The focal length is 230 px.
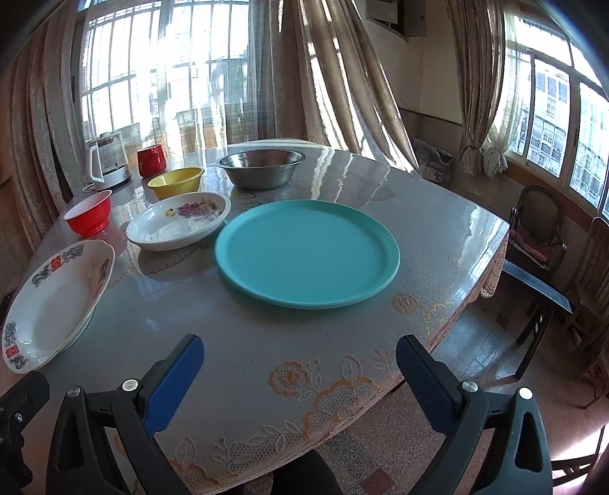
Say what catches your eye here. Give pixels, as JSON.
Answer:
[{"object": "dark wooden chairs", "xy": [537, 229]}]

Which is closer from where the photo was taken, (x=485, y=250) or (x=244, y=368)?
(x=244, y=368)

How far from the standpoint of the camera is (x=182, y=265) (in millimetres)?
238

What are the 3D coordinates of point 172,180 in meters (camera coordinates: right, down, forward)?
(-0.268, -0.180, 0.418)

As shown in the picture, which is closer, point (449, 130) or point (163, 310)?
point (163, 310)

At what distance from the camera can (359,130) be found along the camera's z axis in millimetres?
1085

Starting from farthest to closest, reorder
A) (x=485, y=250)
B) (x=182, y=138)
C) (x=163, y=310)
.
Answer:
(x=182, y=138) → (x=485, y=250) → (x=163, y=310)

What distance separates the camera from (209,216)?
316 millimetres

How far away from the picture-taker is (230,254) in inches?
9.70

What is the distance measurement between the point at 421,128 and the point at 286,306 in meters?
2.590

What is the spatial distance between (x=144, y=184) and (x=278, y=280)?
0.528 meters

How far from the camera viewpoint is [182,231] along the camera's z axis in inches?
11.35

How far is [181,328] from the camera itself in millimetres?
174

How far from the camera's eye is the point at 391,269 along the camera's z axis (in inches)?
8.79

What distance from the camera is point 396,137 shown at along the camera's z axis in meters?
1.307

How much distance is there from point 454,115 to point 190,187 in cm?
239.4

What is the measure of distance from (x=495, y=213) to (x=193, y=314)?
2317 millimetres

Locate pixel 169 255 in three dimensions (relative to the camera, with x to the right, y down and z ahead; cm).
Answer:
(-15.7, -1.3, 25.2)
